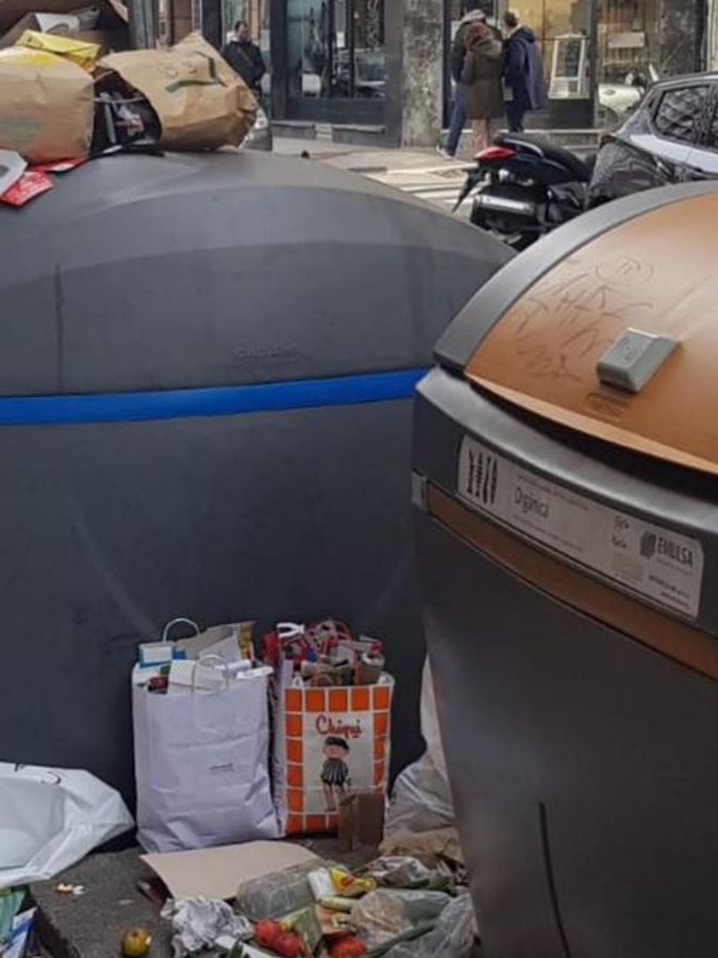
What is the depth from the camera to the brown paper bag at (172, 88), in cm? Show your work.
Edge pixels: (97, 63), (254, 124)
Actual size across the line of sight ≈ 41.1 cm
Size in the image = √((254 − 97)² + (124 − 63)²) = 168 px
Focal length ≈ 2010 px
Depth = focal length × actual size ÷ size in the image = 2010 × 41.1 ÷ 168 = 491.7 cm
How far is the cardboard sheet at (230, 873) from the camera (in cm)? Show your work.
Edge pixels: (157, 877), (317, 857)
Actual size across the line of sight ≈ 35.3 cm
Size in the image = √((317 − 157)² + (877 − 857)²) = 161 px
Depth = focal length × actual size ÷ size in the image = 2010 × 35.3 ÷ 161 = 440.7 cm
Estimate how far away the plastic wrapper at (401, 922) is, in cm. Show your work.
Edge pixels: (359, 936), (451, 895)
Actual size across the line of sight ≈ 19.7 cm
Size in the image = √((451 − 359)² + (936 − 895)²) = 101 px
Depth = focal length × actual size ÷ size in the image = 2010 × 19.7 ÷ 101 = 392.0 cm
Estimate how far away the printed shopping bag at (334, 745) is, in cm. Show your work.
Edge pixels: (296, 676), (295, 835)
Actual size across the line of sight ≈ 36.3 cm
Size in the image = √((296 − 295)² + (835 − 676)²) = 159 px
Depth = focal length × actual size ÷ size in the image = 2010 × 36.3 ÷ 159 = 458.9 cm
